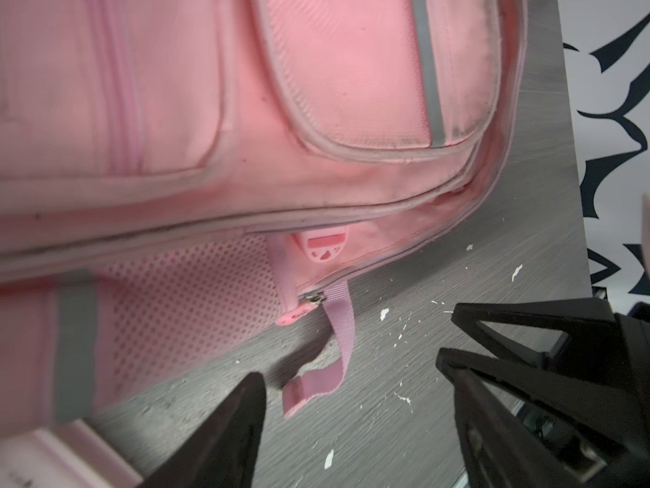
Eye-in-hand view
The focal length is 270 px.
In a horizontally flipped, selfie-style version of this photo, is the grey reflective strip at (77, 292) on the left or right?
Answer:
right
Which direction, right or left, would a camera pan that heads away from the grey reflective strip?
Answer:
right
If an object sitting exactly at the photo's centre swapped places with the bag at (207, 156), which way would the bag at (207, 156) move, right or left?
Answer:
right
